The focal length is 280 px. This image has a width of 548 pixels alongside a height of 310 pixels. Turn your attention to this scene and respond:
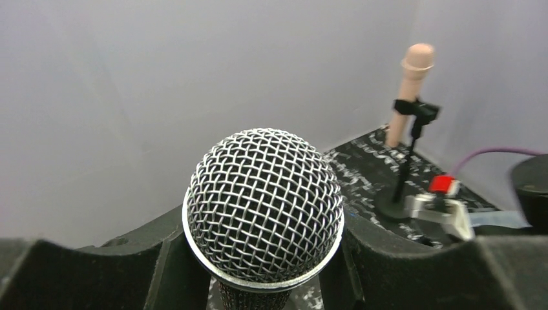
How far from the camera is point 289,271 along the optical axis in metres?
0.082

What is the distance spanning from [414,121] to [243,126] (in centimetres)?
39.4

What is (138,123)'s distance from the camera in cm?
59.2

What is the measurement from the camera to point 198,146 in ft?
2.276

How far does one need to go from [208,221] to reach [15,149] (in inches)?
24.53

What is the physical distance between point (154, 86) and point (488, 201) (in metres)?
0.863

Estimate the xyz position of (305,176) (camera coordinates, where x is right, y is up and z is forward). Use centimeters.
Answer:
(1.1, -0.6, 8.5)

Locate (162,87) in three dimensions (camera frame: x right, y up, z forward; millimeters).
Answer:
(-218, 144, 571)

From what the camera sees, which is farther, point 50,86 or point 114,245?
point 50,86

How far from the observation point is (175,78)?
1.877ft

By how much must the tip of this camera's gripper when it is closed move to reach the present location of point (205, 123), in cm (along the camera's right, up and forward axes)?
(-14.8, 9.9, 51.7)

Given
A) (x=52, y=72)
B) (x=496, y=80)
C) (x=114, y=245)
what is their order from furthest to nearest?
(x=496, y=80) → (x=52, y=72) → (x=114, y=245)

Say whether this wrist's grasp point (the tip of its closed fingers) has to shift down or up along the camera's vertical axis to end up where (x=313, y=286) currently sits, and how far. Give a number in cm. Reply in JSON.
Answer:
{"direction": "down", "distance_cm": 26.2}

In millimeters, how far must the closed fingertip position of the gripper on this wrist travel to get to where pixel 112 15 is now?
479

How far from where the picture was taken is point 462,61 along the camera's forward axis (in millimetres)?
690

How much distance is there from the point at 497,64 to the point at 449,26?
0.149 m

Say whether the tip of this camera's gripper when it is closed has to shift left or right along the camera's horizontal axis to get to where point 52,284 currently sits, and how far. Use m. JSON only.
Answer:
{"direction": "left", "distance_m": 0.028}

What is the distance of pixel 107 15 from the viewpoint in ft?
1.501

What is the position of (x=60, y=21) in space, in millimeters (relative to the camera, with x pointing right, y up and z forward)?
(-329, 215, 436)

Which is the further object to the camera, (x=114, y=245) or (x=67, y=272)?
(x=114, y=245)

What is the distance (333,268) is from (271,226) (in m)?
0.037

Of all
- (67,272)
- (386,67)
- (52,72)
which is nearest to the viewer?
(67,272)

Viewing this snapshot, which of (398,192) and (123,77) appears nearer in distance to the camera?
(123,77)

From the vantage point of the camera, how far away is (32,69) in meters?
0.454

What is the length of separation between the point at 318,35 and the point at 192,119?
14.19 inches

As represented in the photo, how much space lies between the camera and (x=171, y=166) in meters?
0.692

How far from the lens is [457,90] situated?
0.728 metres
